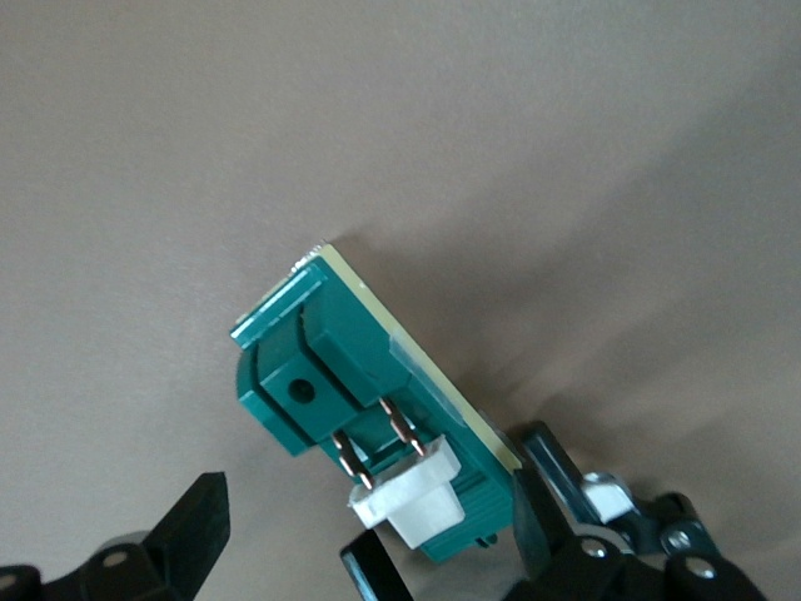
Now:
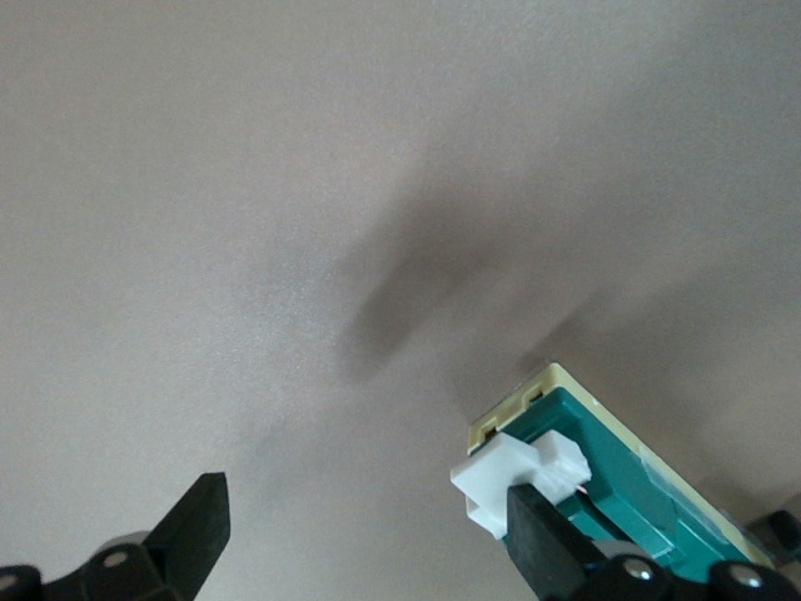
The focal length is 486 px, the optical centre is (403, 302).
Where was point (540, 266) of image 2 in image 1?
[315, 144]
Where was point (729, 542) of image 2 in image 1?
[467, 427]
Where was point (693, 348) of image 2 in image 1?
[451, 240]
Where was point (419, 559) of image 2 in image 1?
[209, 455]
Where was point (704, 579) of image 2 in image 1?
on the gripper
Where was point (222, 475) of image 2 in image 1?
on the gripper
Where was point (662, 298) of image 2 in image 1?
[422, 187]
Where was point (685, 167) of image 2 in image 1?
[437, 58]
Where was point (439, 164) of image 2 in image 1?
[227, 33]
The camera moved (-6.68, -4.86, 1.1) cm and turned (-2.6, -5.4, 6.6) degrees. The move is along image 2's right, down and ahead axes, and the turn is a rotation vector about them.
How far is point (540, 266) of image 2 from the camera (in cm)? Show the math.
Same point in image 1: (315, 144)
Lens distortion: small
With the camera's turn undone = (315, 144) rotated by (2.6, 5.4, -6.6) degrees = (342, 130)
Disparity in x = 342 - 540 = -198 px
Pixels from centre = 342 - 403 = -61 px
Depth = (focal length * move right - pixels from centre * move ahead) / disparity = (486 * (-6.68) - (-61) * 1.1) / (-198) = (-3246.48 - (-67.1)) / (-198) = -3179.38 / (-198) = 16.1 cm
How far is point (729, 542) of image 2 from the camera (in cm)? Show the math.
Same point in image 1: (467, 427)
Lens distortion: small
With the camera's turn undone = (467, 427) rotated by (2.6, 5.4, -6.6) degrees = (526, 395)
Disparity in x = 526 - 729 = -203 px
Pixels from centre = 526 - 403 = 123 px
Depth = (focal length * move right - pixels from centre * move ahead) / disparity = (486 * (-6.68) - 123 * 1.1) / (-203) = (-3246.48 - 135.3) / (-203) = -3381.78 / (-203) = 16.7 cm
